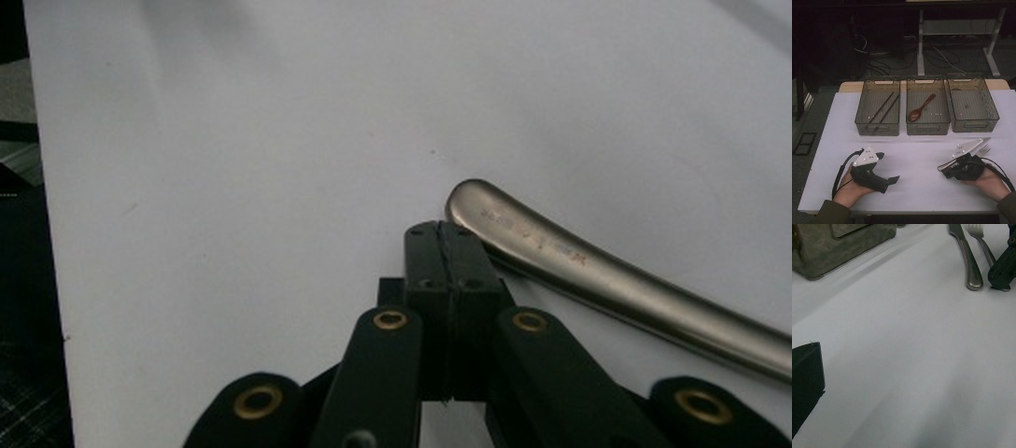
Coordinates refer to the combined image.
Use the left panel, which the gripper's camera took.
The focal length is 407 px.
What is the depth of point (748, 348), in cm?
8.8
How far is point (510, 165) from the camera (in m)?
0.118
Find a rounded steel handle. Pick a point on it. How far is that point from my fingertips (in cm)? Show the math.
Where the fingertips would meet: pixel (427, 254), depth ≈ 11.2 cm
Rounded steel handle: pixel (600, 275), depth ≈ 9.9 cm
Ahead = object depth - fingertip depth = 9.9 - 11.2 = -1.3 cm
Right of the fingertips ≈ 4.1 cm
Down from the fingertips ≈ 0.4 cm
Straight-line distance = √(ahead² + right² + down²) = √((-1.3)² + 4.1² + 0.4²) = 4.3 cm
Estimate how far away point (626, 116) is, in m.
0.115
